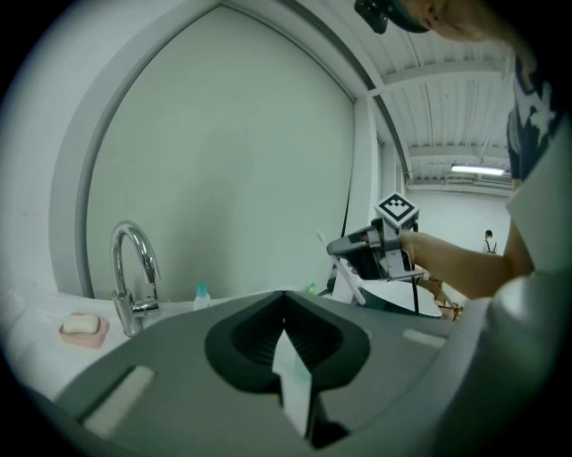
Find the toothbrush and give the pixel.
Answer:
(348, 279)

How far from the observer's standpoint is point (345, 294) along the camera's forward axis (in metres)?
1.100

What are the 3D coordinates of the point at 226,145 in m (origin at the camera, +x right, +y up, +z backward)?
(-0.233, 0.330, -0.463)

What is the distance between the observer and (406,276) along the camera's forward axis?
0.565 ft

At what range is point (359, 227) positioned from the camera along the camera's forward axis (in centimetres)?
108.2

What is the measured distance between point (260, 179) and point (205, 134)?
0.295m

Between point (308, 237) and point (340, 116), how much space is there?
112.5 centimetres

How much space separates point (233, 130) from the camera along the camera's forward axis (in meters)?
0.470

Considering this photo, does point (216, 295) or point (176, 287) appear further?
point (216, 295)

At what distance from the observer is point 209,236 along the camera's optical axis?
1.557 ft

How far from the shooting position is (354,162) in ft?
3.723

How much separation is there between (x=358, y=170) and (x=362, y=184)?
0.140 meters

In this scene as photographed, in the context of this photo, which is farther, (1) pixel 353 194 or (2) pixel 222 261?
(1) pixel 353 194

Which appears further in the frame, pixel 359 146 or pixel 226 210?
pixel 359 146

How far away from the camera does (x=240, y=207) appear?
1.787ft

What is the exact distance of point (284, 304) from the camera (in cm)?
10.2

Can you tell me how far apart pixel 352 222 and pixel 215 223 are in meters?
1.079

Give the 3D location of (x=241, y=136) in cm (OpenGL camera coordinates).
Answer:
(-18.5, 39.2, -49.6)
